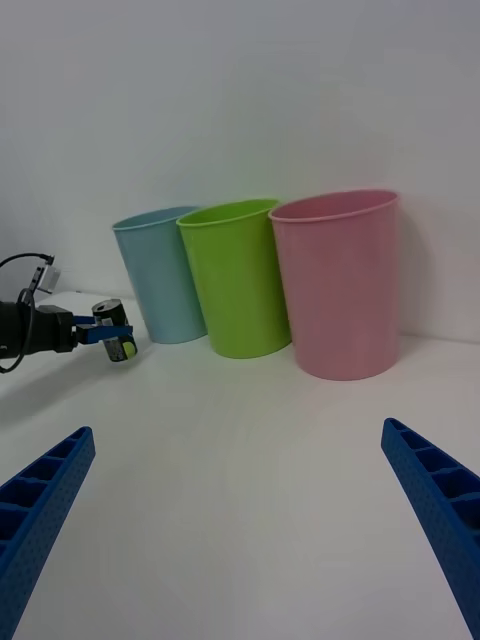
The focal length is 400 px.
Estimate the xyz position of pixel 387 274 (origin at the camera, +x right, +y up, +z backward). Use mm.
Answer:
(168, 54, -436)

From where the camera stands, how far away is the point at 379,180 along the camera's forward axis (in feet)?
1.59

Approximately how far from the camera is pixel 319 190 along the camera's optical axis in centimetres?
54.1

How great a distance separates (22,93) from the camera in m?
0.81

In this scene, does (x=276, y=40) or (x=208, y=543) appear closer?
(x=208, y=543)

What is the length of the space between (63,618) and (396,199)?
49.4cm

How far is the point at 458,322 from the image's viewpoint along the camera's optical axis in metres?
0.51

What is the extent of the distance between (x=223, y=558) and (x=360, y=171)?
0.45 m

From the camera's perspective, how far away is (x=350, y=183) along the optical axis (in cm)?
50.9

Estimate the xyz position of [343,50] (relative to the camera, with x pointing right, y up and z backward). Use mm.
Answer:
(120, 306, -435)

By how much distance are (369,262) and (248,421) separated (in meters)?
0.23

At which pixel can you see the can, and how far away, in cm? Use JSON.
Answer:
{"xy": [112, 315], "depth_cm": 64.4}

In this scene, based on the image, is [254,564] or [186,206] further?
[186,206]

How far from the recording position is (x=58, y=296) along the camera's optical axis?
43.48 inches

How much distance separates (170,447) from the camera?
1.509ft

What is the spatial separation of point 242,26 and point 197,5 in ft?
0.25

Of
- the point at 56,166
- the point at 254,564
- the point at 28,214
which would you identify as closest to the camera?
the point at 254,564

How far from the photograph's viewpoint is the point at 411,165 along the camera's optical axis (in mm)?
452
